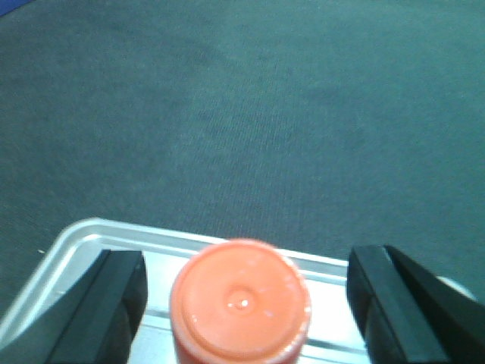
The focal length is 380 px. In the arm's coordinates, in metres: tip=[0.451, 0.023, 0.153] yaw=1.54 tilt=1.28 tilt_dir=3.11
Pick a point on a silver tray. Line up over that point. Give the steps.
Silver tray: pixel (334, 341)
Where the gripper would land: (243, 263)
Error right in the image: about 0.050 m
Error up in the image: about 0.021 m, after correcting for the viewing angle (in raw pixels, the point is below the landing spot)
Image right, in the arm's axes = (cos(yaw), sin(yaw)) = (cos(1.54), sin(1.54)) = (0.031, 1.000)
Image up, in the arm's axes = (-sin(yaw), cos(yaw)) = (-1.000, 0.031)
Move = error right * image right + error up * image up = 0.050 * (0.031, 1.000) + 0.021 * (-1.000, 0.031) = (-0.019, 0.051) m
New position = tip + move = (0.451, 0.023) + (-0.019, 0.051) = (0.432, 0.074) m
Length of the move = sqrt((-0.019)^2 + 0.051^2) = 0.054 m
Lined up to begin with (within 0.02 m)? 0.054 >= 0.02, so no
